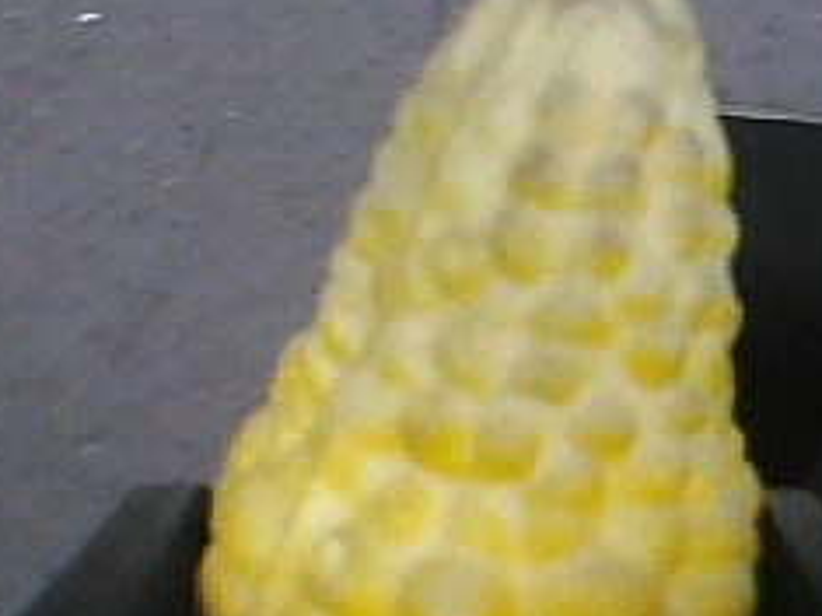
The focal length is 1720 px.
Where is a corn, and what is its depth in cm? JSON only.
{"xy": [473, 579], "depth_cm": 9.4}
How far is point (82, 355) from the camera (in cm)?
51.1
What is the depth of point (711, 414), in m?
0.102
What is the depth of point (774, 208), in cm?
54.0
